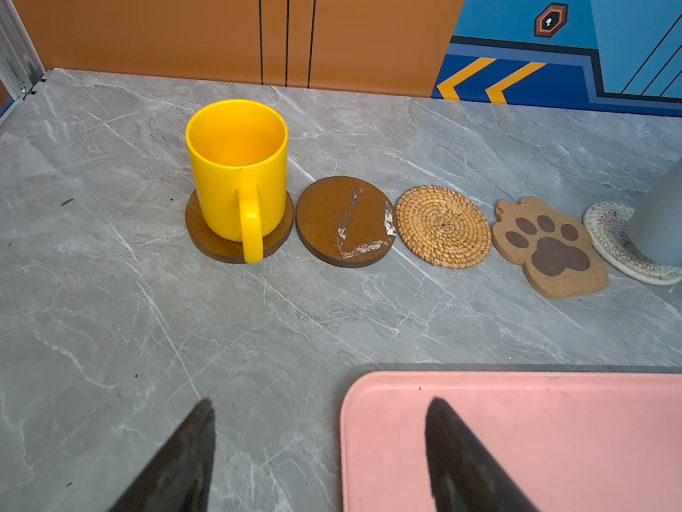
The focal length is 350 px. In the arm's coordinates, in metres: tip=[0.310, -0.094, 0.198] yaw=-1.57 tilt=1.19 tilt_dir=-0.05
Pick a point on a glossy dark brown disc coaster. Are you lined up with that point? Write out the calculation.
Glossy dark brown disc coaster: at (346, 218)
Spot straight below the gripper: (283, 498)
Gap right in the image ≈ 0.051 m
Gap up in the image ≈ 0.220 m
Image right, in the arm's axes = (cos(yaw), sin(yaw)) = (cos(-1.57), sin(-1.57)) = (0.001, -1.000)
Image up, in the arm's axes = (-sin(yaw), cos(yaw)) = (1.000, 0.001)
Move = gap right * image right + gap up * image up = 0.051 * (0.001, -1.000) + 0.220 * (1.000, 0.001) = (0.220, -0.051) m
Goal = tip + move = (0.310, -0.094) + (0.220, -0.051) = (0.530, -0.145) m
Length of the move = sqrt(0.220^2 + (-0.051)^2) = 0.226 m
Lined up (within 0.02 m)? 0.226 >= 0.02, so no
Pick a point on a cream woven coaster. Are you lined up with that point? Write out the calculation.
Cream woven coaster: at (443, 227)
Spot straight below the gripper: (283, 498)
Gap right in the image ≈ 0.160 m
Gap up in the image ≈ 0.222 m
Image right, in the arm's axes = (cos(yaw), sin(yaw)) = (cos(-1.57), sin(-1.57)) = (0.001, -1.000)
Image up, in the arm's axes = (-sin(yaw), cos(yaw)) = (1.000, 0.001)
Move = gap right * image right + gap up * image up = 0.160 * (0.001, -1.000) + 0.222 * (1.000, 0.001) = (0.222, -0.160) m
Goal = tip + move = (0.310, -0.094) + (0.222, -0.160) = (0.532, -0.254) m
Length of the move = sqrt(0.222^2 + (-0.160)^2) = 0.274 m
Lined up (within 0.02 m)? 0.274 >= 0.02, so no
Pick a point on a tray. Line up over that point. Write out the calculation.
Tray: at (634, 454)
Spot straight below the gripper: (283, 498)
Gap right in the image ≈ 0.265 m
Gap up in the image ≈ 0.024 m
Image right, in the arm's axes = (cos(yaw), sin(yaw)) = (cos(-1.57), sin(-1.57)) = (0.001, -1.000)
Image up, in the arm's axes = (-sin(yaw), cos(yaw)) = (1.000, 0.001)
Move = gap right * image right + gap up * image up = 0.265 * (0.001, -1.000) + 0.024 * (1.000, 0.001) = (0.024, -0.265) m
Goal = tip + move = (0.310, -0.094) + (0.024, -0.265) = (0.334, -0.359) m
Length of the move = sqrt(0.024^2 + (-0.265)^2) = 0.266 m
Lined up to begin with (within 0.02 m)? 0.266 >= 0.02, so no
